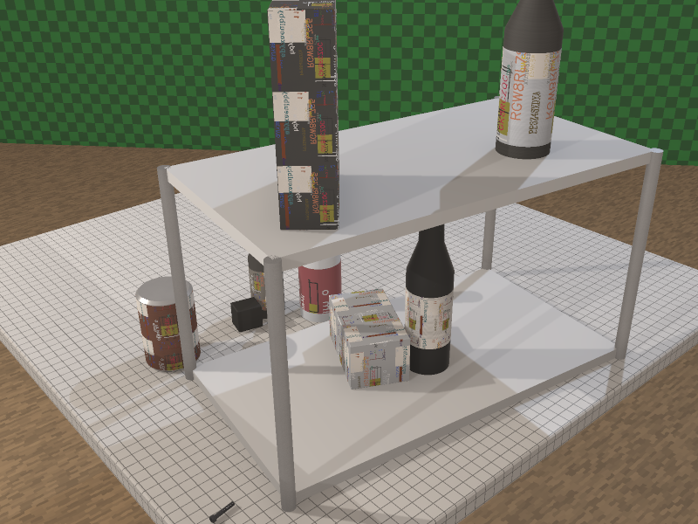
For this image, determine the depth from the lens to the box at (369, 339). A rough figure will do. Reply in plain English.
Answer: It's about 0.96 m away.
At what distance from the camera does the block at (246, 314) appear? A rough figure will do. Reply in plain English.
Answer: 1.11 m from the camera.
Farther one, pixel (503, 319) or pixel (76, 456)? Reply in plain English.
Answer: Pixel (76, 456), it's more distant.
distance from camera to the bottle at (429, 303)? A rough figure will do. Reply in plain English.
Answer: 0.95 m from the camera.
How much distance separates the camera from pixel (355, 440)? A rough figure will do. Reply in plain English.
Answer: Close to 0.89 m.
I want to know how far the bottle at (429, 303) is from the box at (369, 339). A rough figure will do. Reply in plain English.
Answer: Estimated: 0.09 m.
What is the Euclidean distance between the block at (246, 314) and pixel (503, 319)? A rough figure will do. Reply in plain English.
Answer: 0.37 m or so.
